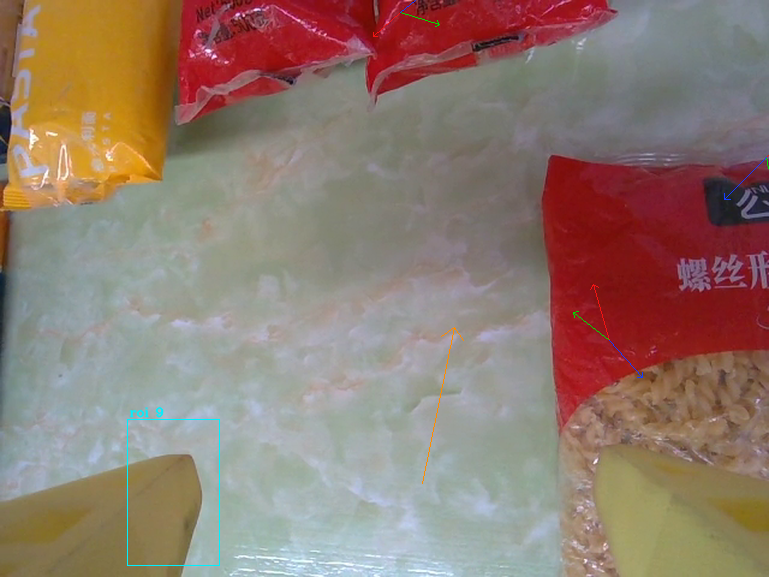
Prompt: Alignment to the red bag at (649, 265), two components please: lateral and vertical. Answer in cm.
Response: right: 10 centimeters and up: 1 centimeter

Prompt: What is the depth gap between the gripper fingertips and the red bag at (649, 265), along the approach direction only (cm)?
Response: 10 centimeters

